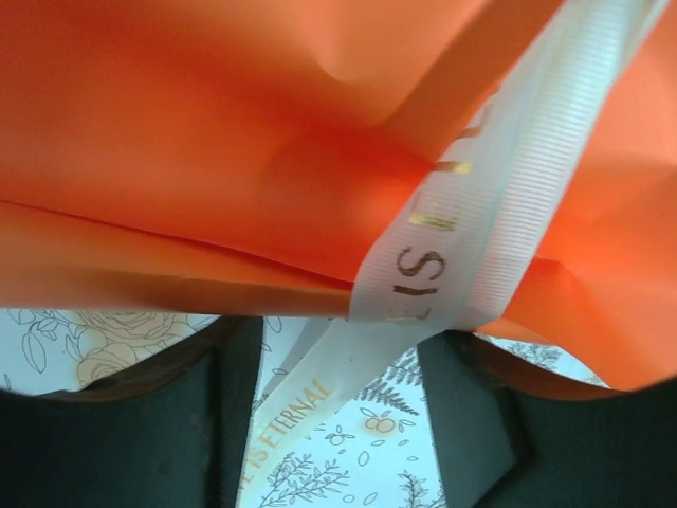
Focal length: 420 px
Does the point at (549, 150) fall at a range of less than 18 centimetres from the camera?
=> yes
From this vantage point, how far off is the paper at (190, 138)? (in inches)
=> 4.9 inches
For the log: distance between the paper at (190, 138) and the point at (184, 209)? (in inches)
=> 0.8 inches
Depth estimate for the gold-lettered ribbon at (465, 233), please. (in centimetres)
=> 9.4 centimetres
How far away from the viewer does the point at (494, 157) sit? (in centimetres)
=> 8.6 centimetres
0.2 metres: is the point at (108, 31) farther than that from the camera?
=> no
